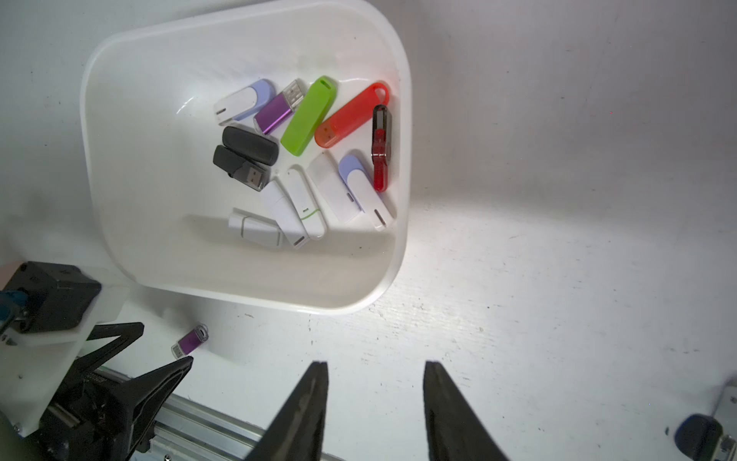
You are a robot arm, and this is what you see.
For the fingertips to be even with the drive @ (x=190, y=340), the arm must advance 13.2 cm.
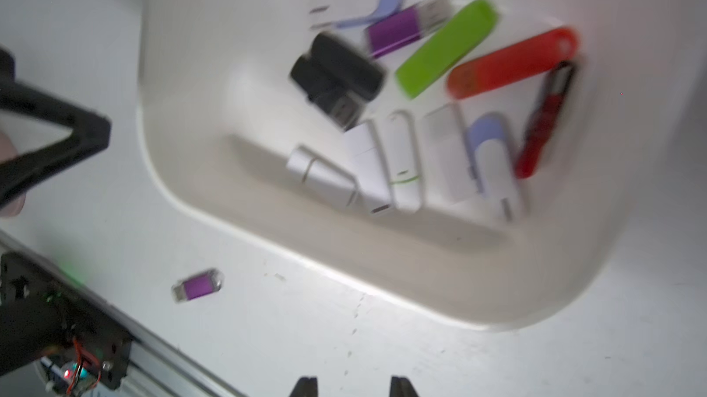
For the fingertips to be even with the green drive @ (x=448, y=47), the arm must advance 13.0 cm.
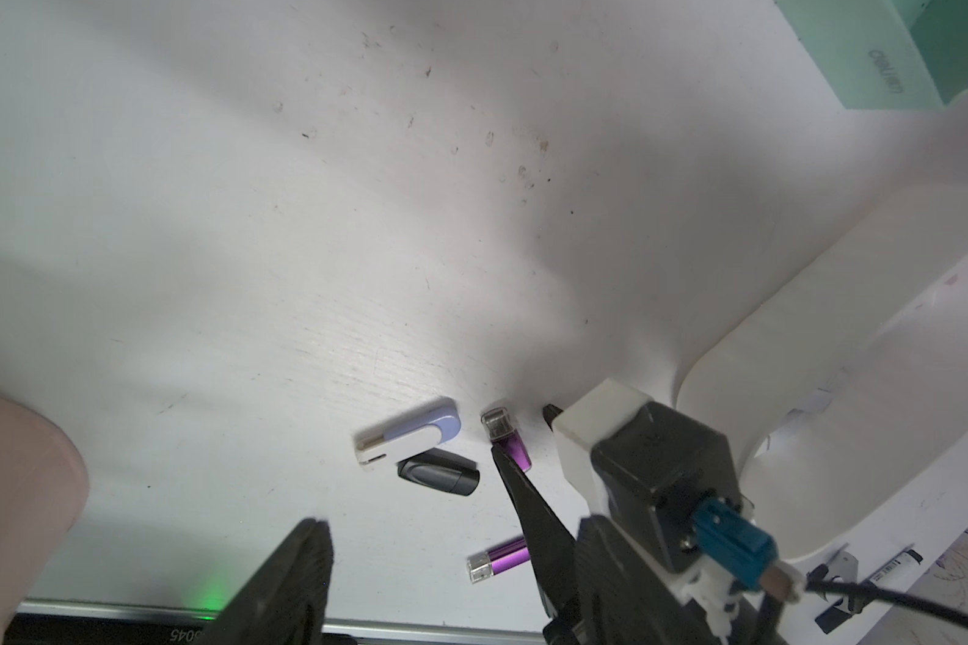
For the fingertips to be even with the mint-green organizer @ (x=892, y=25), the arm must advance 14.3 cm.
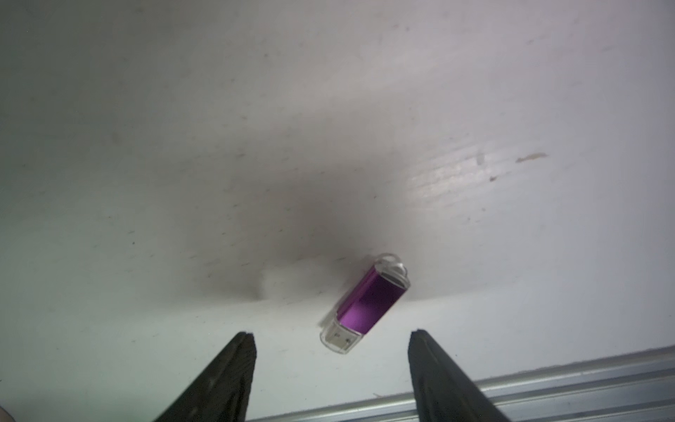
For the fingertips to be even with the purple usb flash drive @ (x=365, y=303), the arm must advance 1.3 cm.
